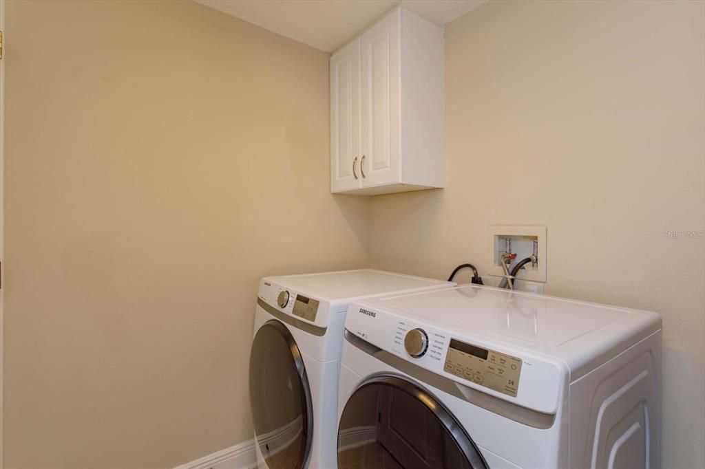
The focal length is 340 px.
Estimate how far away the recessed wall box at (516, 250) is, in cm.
144.9
